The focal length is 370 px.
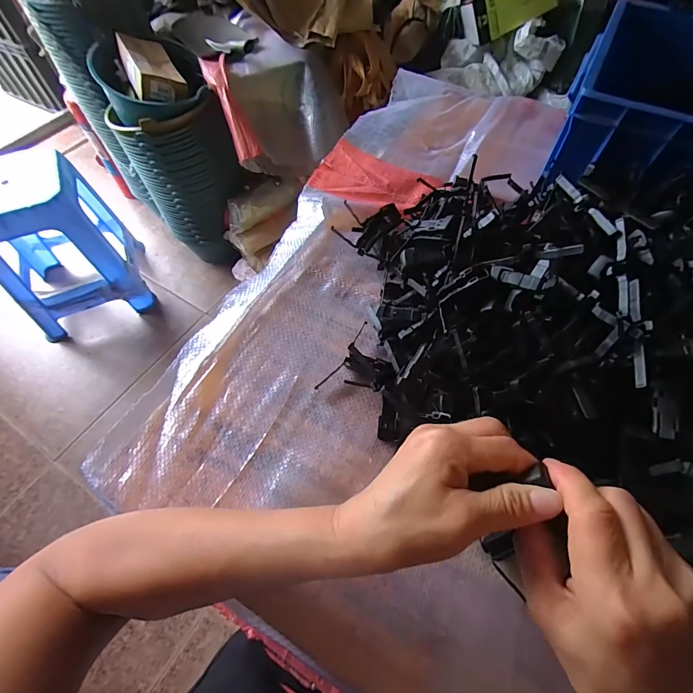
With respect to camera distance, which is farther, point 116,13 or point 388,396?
point 116,13

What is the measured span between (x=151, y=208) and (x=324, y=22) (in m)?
0.887

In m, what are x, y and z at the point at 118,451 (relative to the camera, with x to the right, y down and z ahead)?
(-0.196, 0.090, 0.318)

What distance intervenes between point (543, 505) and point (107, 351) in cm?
139.3

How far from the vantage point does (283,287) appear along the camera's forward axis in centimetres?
40.9

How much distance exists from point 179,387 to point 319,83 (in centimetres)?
112.1

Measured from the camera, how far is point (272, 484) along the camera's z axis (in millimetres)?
307

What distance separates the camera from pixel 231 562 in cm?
21.0

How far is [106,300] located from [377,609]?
4.276 feet

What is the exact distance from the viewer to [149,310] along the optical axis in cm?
133.7

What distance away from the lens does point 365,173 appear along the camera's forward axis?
0.491 m

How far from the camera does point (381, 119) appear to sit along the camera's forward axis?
21.50 inches

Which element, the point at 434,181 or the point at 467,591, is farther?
the point at 434,181

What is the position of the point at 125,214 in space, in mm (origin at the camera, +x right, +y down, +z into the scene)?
(-1230, -736, 2067)

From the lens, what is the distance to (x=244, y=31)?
1.140m

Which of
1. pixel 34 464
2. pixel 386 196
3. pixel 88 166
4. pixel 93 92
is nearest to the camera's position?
pixel 386 196

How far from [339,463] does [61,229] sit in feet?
4.013

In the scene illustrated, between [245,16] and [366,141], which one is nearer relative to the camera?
[366,141]

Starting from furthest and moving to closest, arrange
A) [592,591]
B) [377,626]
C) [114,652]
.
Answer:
[114,652] → [377,626] → [592,591]

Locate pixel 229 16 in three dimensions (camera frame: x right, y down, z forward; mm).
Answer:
(-375, -1057, 1189)

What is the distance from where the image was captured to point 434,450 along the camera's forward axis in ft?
0.656

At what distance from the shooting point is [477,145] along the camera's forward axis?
1.732ft

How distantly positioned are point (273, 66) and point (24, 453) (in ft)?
4.190
